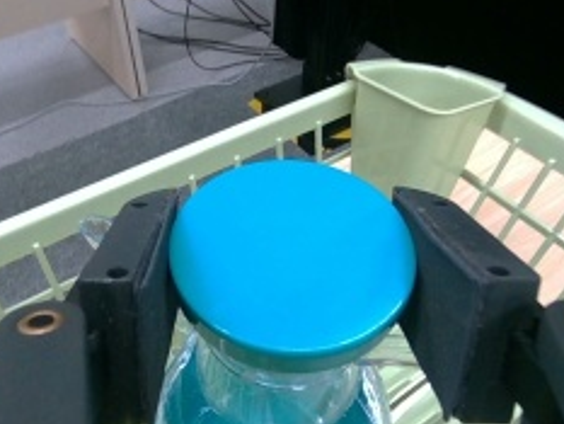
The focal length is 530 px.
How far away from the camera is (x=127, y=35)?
1.501m

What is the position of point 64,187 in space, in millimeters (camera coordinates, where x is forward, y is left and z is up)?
(1376, 588, 65)

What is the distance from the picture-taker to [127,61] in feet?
5.121

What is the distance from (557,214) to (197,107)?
4.320 feet

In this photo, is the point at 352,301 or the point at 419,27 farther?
the point at 419,27

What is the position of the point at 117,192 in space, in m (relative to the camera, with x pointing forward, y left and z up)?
(0.269, 0.086, 0.010)

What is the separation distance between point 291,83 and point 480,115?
1.377m

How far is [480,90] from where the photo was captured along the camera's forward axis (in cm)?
32.2

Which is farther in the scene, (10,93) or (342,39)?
(10,93)

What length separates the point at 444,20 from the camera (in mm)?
1222

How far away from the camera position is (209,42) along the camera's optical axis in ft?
6.237

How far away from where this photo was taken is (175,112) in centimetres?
161.0

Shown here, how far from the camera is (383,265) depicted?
0.082 meters

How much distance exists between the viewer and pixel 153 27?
76.19 inches

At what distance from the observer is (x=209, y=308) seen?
0.074 metres

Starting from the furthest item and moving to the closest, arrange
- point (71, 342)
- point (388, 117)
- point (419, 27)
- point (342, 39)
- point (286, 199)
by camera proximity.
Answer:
1. point (342, 39)
2. point (419, 27)
3. point (388, 117)
4. point (286, 199)
5. point (71, 342)

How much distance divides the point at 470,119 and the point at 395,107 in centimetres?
4.3

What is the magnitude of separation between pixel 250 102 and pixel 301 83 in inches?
6.71

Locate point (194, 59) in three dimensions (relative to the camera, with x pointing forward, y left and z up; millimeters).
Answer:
(1815, 308, 537)

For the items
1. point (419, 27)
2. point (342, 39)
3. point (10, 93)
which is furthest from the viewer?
point (10, 93)

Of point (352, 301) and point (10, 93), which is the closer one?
point (352, 301)

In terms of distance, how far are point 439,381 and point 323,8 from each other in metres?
1.352

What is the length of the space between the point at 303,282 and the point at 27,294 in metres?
1.234
